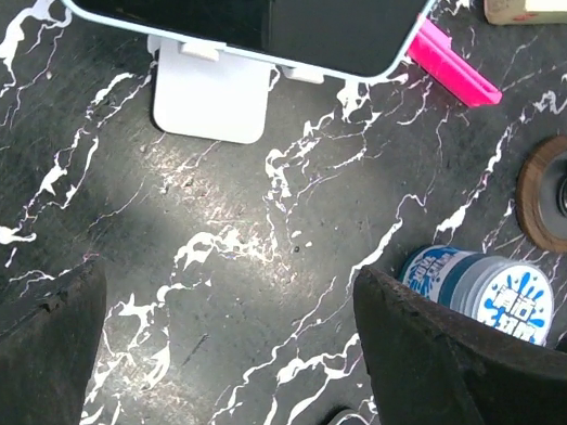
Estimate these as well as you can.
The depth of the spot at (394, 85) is 328 mm.
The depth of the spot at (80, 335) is 120 mm.
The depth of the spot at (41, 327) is 94 mm.
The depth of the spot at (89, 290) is 127 mm.
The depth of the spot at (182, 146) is 272 mm.
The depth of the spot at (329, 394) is 327 mm.
